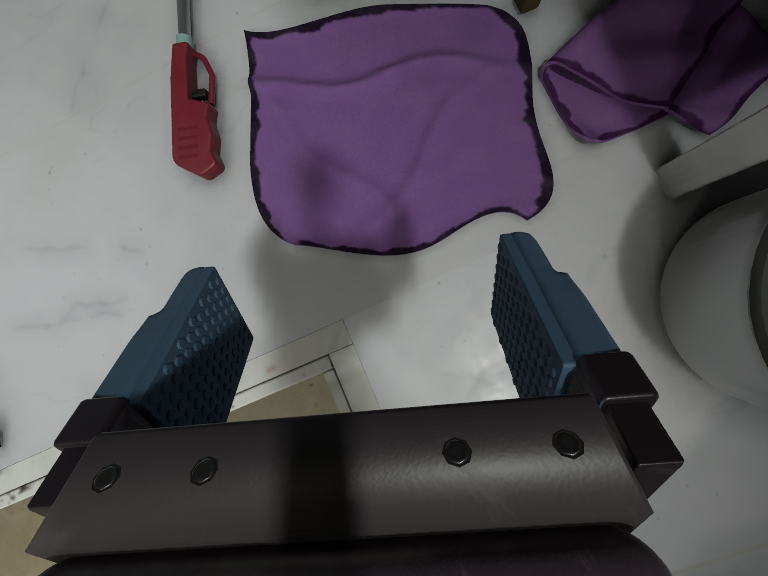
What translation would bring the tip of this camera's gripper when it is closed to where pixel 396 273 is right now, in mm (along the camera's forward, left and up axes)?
(196, -19, 14)

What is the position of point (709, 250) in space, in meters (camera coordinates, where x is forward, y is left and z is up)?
(0.243, -0.221, 0.025)

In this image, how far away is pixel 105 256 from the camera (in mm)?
367

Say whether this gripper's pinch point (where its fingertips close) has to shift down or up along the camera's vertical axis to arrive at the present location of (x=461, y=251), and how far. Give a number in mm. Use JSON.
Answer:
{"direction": "up", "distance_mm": 34}

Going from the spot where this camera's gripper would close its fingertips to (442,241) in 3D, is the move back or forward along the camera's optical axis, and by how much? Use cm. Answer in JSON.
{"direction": "forward", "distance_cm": 19.1}

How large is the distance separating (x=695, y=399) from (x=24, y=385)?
635 millimetres

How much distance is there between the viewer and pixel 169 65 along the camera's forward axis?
363mm

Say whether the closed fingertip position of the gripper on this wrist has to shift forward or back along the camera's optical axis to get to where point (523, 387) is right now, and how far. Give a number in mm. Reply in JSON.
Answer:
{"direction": "back", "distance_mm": 24}

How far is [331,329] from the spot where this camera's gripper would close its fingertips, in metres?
0.209

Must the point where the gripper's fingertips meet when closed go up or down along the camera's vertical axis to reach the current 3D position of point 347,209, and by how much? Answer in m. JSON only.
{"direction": "up", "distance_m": 0.074}

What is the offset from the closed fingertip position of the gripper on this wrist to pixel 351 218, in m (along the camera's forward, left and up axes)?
(0.201, 0.022, 0.066)

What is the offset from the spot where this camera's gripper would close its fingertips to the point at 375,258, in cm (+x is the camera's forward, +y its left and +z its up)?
(19.8, 0.0, 2.8)

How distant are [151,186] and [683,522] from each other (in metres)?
0.564

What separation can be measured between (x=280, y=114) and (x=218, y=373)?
0.981 ft

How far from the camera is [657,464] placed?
0.200 feet

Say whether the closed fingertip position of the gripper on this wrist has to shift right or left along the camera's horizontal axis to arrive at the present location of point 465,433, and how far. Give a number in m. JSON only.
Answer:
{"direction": "right", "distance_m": 0.022}

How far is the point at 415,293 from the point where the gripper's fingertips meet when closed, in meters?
0.196

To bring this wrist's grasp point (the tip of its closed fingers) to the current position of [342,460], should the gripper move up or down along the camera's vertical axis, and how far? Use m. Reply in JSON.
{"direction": "down", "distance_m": 0.028}

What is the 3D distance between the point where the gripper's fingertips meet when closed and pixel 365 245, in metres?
0.202

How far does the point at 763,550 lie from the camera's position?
0.925 feet
